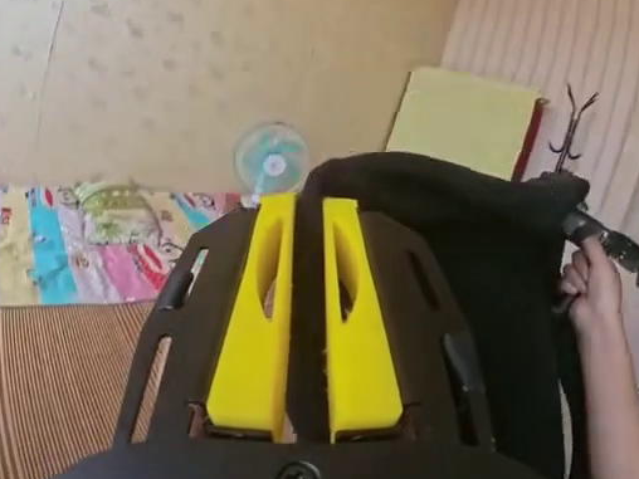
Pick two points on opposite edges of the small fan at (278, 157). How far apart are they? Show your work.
True size ~ 41.5 cm
Edges: (236, 166), (307, 151)
Size in pixels = sqrt((307 - 236)**2 + (166 - 151)**2) = 73 px
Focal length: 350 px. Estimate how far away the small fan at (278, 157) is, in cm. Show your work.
Distance from the camera = focal length * true size / size in pixels = 350 * 41.5 / 73 = 199.0 cm
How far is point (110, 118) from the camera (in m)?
1.62
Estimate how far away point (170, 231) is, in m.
1.54
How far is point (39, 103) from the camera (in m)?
1.34
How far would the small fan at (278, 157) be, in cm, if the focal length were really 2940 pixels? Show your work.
Distance from the camera = focal length * true size / size in pixels = 2940 * 41.5 / 73 = 1671.4 cm
